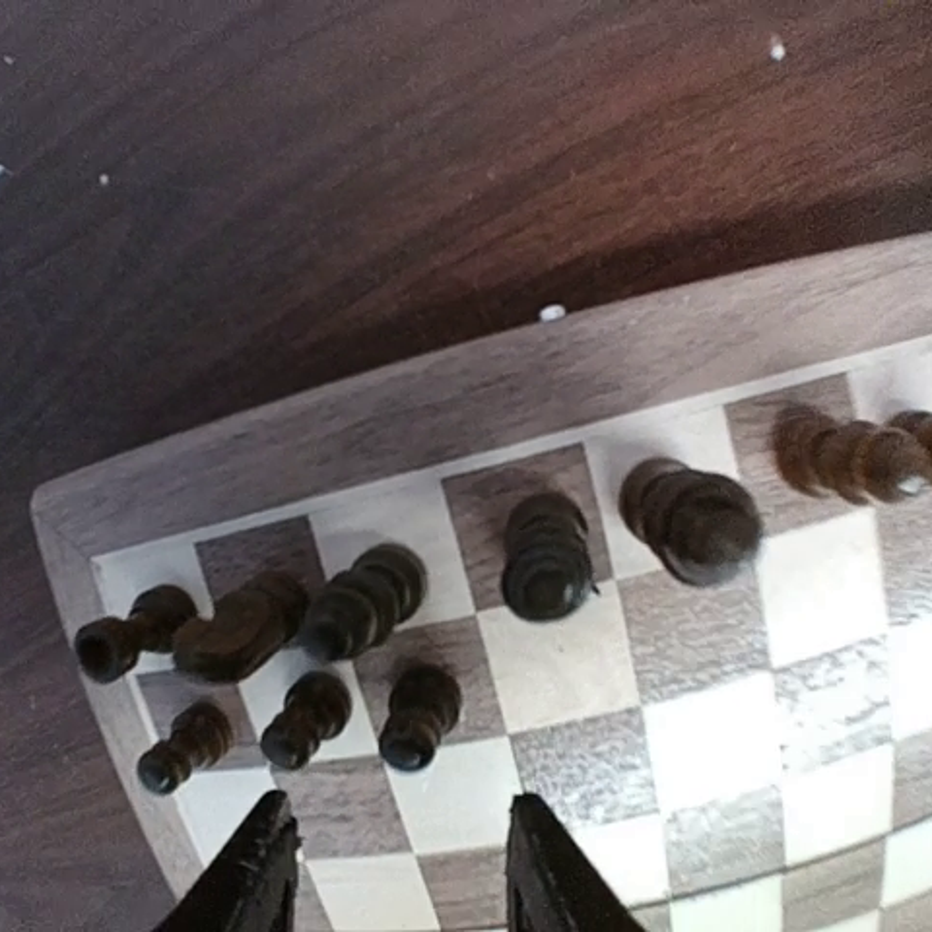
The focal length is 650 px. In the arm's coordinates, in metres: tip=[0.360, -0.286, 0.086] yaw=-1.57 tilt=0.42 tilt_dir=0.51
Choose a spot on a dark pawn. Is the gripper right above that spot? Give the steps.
Dark pawn: pixel (315, 713)
Spot straight below the gripper: (431, 756)
Offset right in the image ≈ -0.028 m
Offset up in the image ≈ 0.001 m
Image right, in the arm's axes = (cos(yaw), sin(yaw)) = (cos(-1.57), sin(-1.57)) = (0.001, -1.000)
Image up, in the arm's axes = (-sin(yaw), cos(yaw)) = (1.000, 0.001)
Move = offset right · image right + offset up · image up = -0.028 · (0.001, -1.000) + 0.001 · (1.000, 0.001) = (0.001, 0.028) m
New position = tip + move = (0.360, -0.286) + (0.001, 0.028) = (0.361, -0.258) m
Distance to move = √(0.001² + 0.028²) = 0.028 m
Lined up (within 0.02 m)? 0.028 ≥ 0.02, so no
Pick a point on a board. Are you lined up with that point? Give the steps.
Board: pixel (760, 746)
Spot straight below the gripper: (431, 756)
Offset right in the image ≈ 0.073 m
Offset up in the image ≈ -0.008 m
Image right, in the arm's axes = (cos(yaw), sin(yaw)) = (cos(-1.57), sin(-1.57)) = (0.001, -1.000)
Image up, in the arm's axes = (-sin(yaw), cos(yaw)) = (1.000, 0.001)
Move = offset right · image right + offset up · image up = 0.073 · (0.001, -1.000) + (-0.008) · (1.000, 0.001) = (-0.008, -0.073) m
New position = tip + move = (0.360, -0.286) + (-0.008, -0.073) = (0.352, -0.359) m
Distance to move = √((-0.008)² + (-0.073)²) = 0.073 m
Lined up (within 0.02 m)? 0.073 ≥ 0.02, so no
